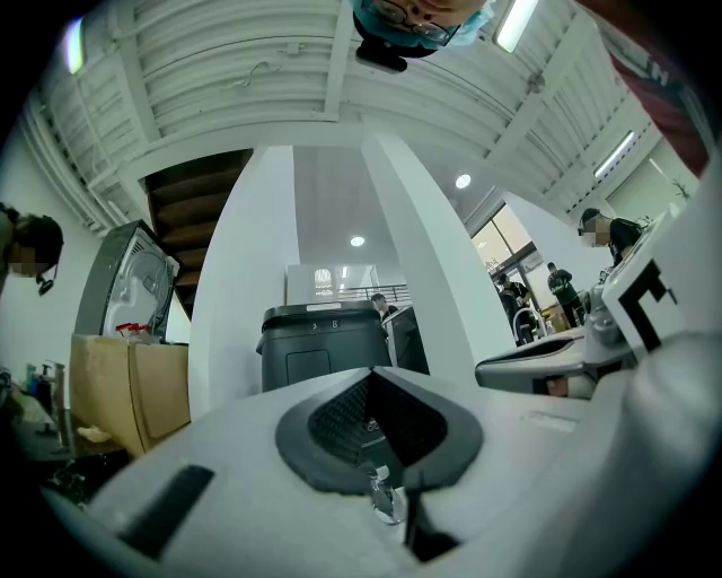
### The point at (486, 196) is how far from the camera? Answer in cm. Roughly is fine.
398

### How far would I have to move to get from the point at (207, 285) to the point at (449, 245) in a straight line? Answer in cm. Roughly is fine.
90

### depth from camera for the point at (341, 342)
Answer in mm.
631

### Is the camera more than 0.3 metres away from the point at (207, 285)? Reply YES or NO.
YES.

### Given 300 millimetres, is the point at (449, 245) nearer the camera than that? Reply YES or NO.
NO.

